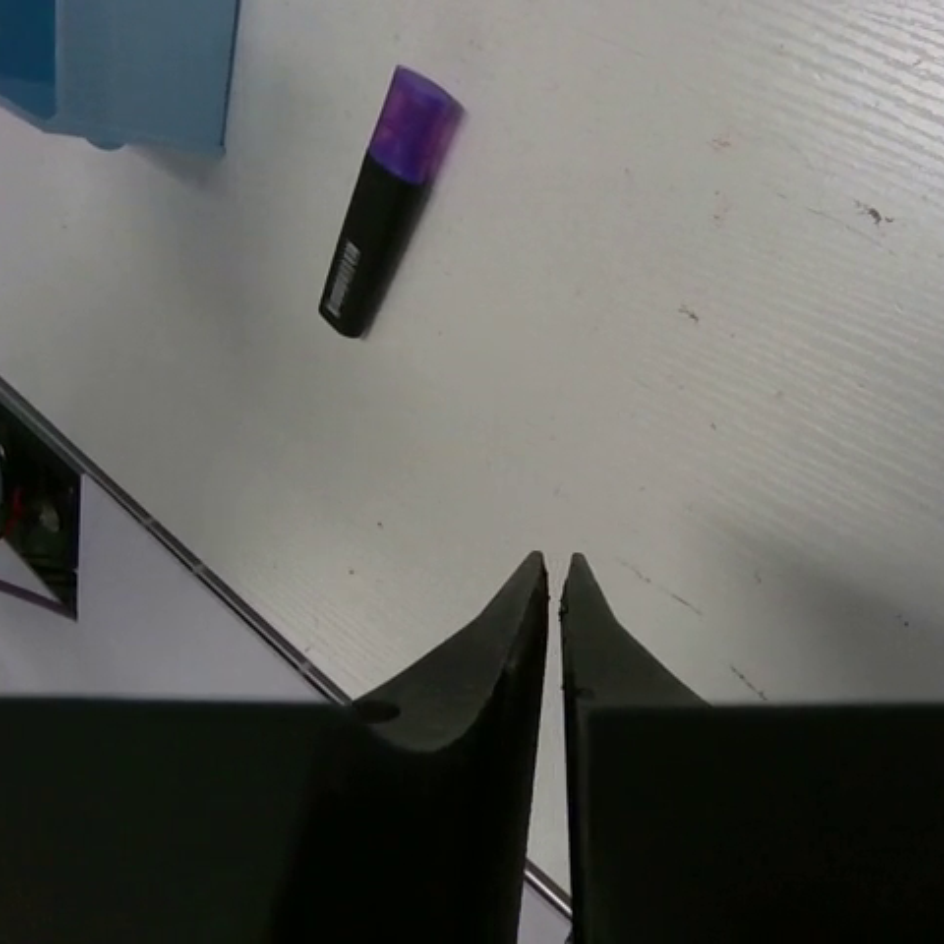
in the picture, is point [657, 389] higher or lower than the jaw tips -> higher
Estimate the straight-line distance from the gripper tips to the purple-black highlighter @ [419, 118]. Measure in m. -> 0.200m
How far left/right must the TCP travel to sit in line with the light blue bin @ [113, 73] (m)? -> left by 0.184m
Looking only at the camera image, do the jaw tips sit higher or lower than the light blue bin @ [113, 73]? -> lower
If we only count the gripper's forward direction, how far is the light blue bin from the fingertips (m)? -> 0.235m
